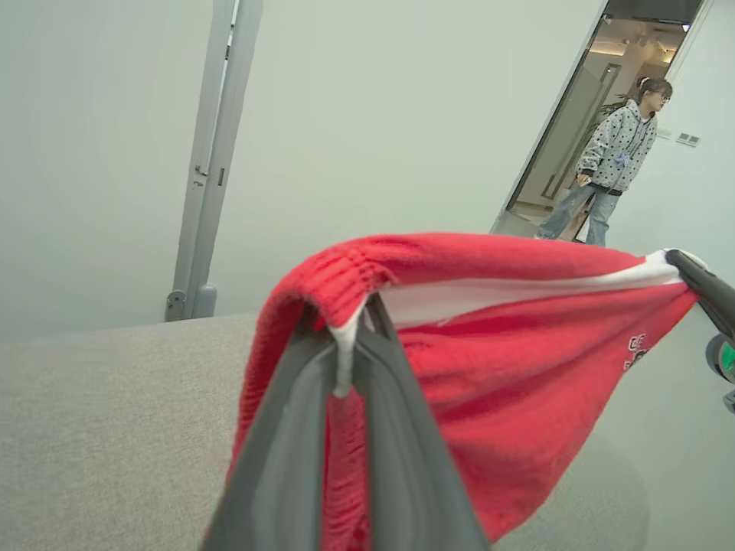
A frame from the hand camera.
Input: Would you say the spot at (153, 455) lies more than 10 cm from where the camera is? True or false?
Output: True
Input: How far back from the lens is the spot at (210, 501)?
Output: 29.1 cm
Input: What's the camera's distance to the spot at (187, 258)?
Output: 72.0 cm
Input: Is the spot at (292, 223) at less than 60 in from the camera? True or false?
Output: True
